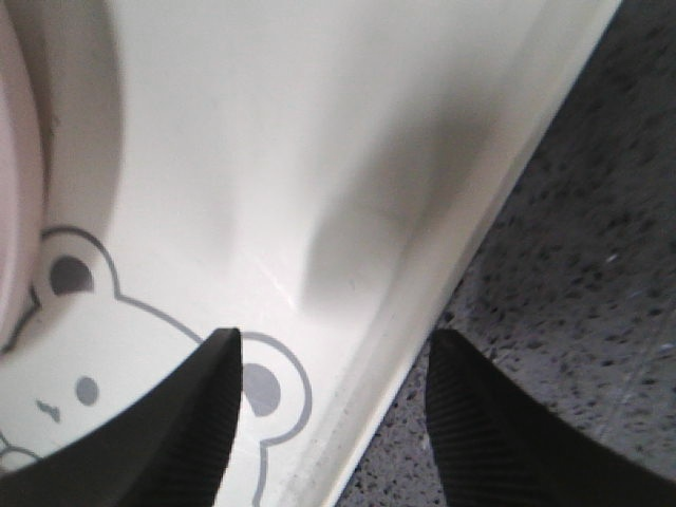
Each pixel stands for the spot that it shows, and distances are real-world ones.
How far is pixel (47,486) from pixel (179,480)? Tell me briefly. Answer: Going straight from pixel (47,486) to pixel (179,480) covers 1.8 cm.
Looking at this photo, what's the depth of pixel (37,246)? Tell me briefly. Answer: Pixel (37,246) sits 16.6 cm from the camera.
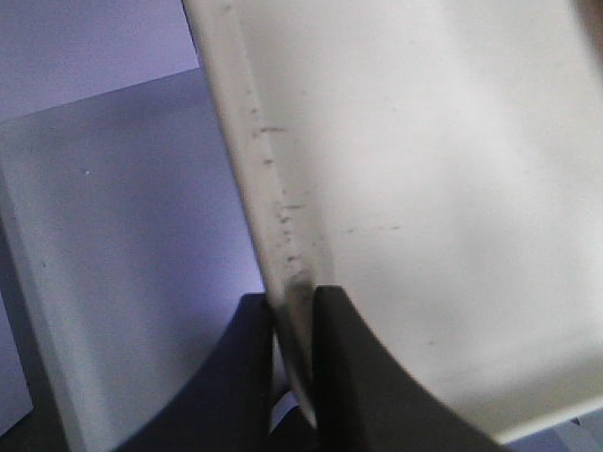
How far is pixel (376,276) from pixel (114,131)? Tell me briefly. Answer: Going straight from pixel (376,276) to pixel (114,131) covers 94.4 cm.
Looking at this photo, what's the depth of pixel (114,131)? Tell me briefly. Answer: Pixel (114,131) sits 99.4 cm from the camera.
